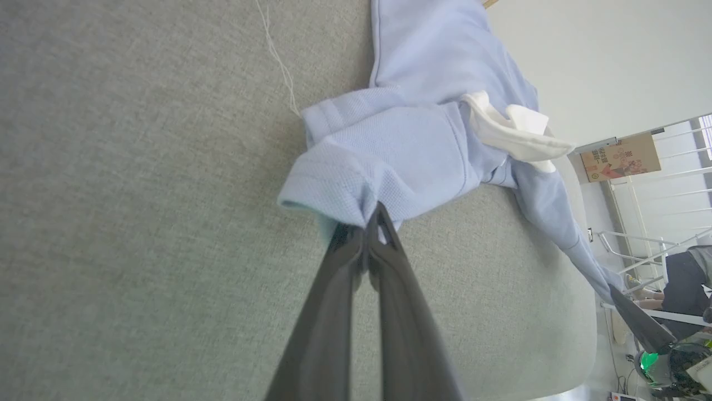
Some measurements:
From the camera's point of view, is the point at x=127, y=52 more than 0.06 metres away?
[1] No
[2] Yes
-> 2
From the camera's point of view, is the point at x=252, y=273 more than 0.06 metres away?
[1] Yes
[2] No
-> 1
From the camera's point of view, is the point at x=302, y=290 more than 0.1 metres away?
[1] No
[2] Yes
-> 2
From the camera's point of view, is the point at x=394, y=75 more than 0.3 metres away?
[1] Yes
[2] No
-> 2
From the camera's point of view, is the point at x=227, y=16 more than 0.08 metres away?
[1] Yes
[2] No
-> 1
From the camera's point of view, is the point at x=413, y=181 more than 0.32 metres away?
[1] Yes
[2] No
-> 2
